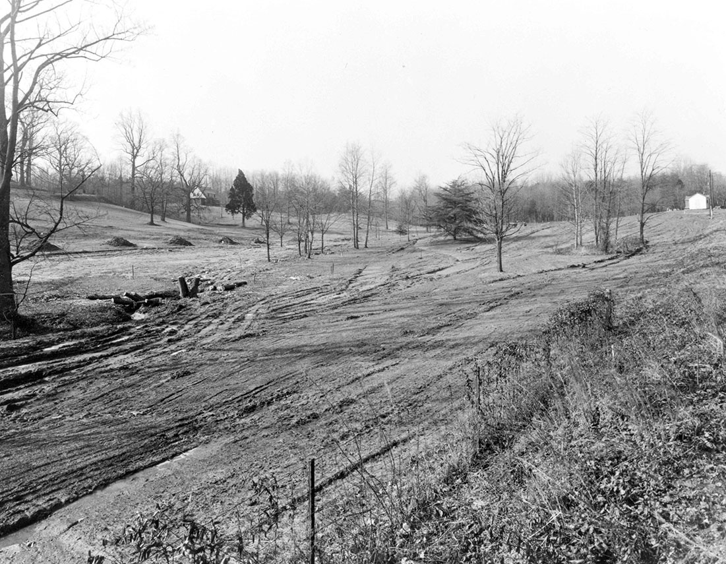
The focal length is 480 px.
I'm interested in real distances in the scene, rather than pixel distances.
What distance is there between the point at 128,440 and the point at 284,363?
152 inches

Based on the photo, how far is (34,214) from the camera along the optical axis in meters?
50.6

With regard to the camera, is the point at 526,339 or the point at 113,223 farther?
the point at 113,223

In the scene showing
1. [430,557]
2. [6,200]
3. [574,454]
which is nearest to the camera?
[430,557]

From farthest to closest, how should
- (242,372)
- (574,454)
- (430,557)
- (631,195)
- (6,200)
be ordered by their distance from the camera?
(631,195)
(6,200)
(242,372)
(574,454)
(430,557)

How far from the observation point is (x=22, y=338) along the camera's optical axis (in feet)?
39.4

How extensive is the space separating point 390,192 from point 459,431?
199 feet

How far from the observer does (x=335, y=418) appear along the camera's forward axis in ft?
24.9

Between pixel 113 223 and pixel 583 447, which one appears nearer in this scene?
pixel 583 447

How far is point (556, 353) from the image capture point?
8110 mm

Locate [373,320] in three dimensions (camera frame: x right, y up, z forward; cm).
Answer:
(32, -114, 1426)

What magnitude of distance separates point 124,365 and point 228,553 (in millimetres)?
7567

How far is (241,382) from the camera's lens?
936 cm

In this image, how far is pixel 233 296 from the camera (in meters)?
18.9

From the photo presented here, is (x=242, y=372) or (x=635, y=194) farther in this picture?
(x=635, y=194)

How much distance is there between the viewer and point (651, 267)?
21966mm

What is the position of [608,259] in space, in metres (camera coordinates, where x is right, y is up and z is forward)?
(14.14, 1.29, 27.38)

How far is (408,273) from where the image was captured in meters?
25.6

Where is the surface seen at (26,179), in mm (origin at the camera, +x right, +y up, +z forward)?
(-49443, 15126, 70046)

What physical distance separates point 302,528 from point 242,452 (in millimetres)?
2090

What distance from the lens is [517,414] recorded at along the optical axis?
21.1 ft

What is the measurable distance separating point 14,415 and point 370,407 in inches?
234

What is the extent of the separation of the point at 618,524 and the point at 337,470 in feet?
10.7
